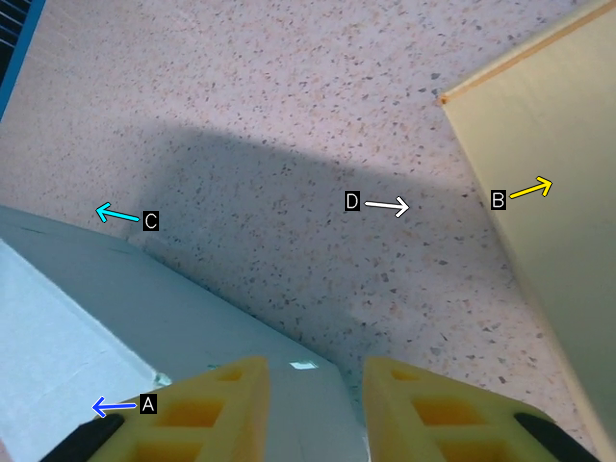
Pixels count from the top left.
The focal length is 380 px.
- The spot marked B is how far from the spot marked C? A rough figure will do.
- Close to 347 mm.
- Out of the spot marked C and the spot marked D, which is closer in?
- The spot marked D sits closer.
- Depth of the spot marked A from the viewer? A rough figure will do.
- I'd say 96 mm.
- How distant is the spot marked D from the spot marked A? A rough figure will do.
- 148 mm
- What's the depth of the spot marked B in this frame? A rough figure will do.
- About 118 mm from the camera.
